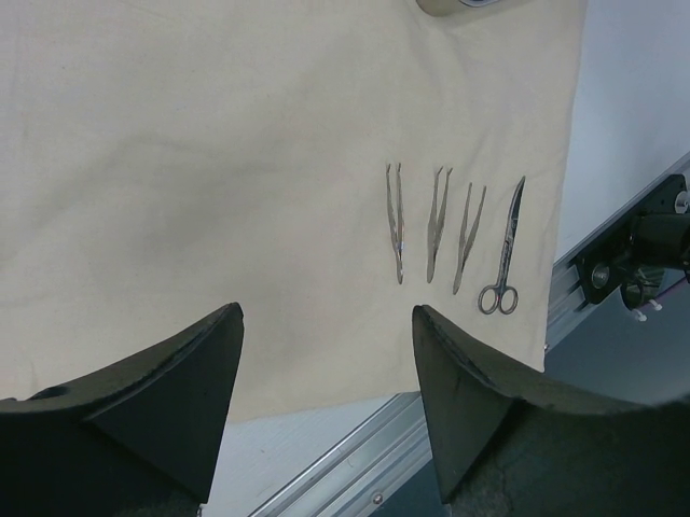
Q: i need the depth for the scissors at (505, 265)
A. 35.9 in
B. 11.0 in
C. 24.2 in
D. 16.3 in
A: D
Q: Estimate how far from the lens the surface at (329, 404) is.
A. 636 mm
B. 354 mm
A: B
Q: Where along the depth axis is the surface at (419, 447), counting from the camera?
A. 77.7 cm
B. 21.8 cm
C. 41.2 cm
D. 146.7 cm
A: C
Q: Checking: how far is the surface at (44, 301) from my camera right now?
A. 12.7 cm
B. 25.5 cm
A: B
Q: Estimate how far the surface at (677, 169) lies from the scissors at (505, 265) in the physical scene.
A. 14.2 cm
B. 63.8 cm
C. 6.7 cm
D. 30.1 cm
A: D
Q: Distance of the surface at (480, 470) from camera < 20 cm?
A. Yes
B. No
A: A
